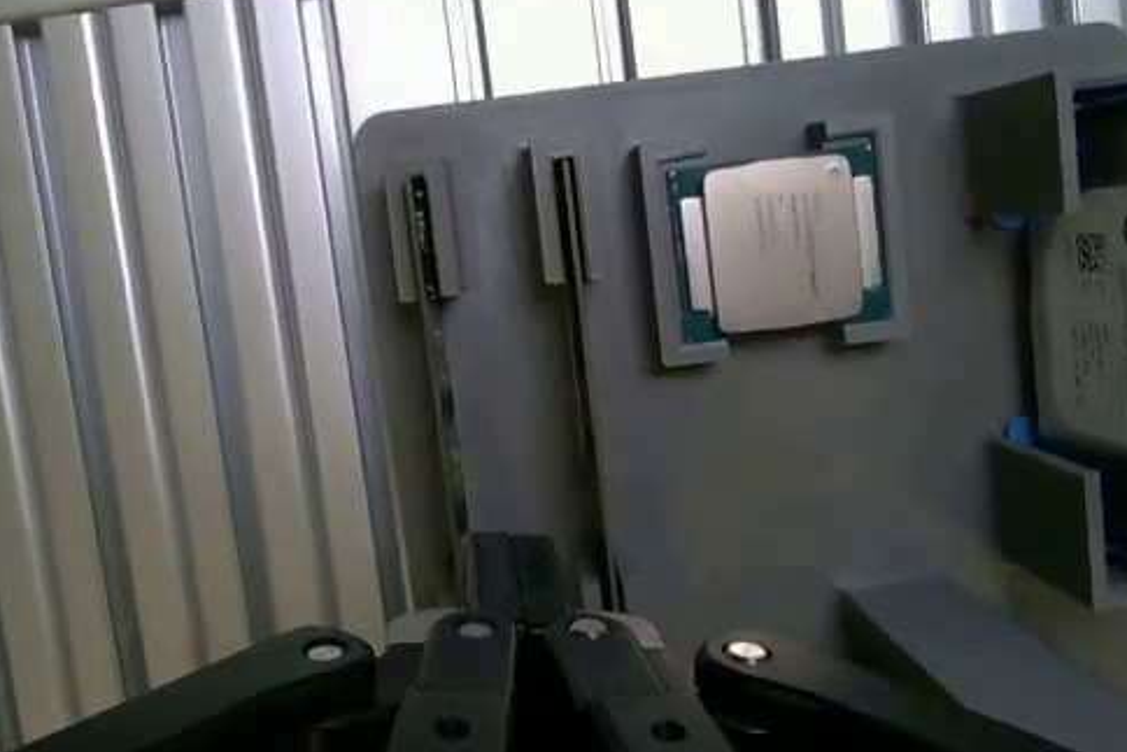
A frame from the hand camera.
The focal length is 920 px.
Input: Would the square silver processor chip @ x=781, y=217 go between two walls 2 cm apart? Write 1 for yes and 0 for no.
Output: 0
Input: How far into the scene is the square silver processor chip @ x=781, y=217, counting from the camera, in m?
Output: 0.230 m
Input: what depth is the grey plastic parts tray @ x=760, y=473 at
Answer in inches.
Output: 9.8 in
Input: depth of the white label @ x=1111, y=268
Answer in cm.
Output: 20.8 cm
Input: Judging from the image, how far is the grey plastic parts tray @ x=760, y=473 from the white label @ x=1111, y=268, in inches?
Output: 3.7 in
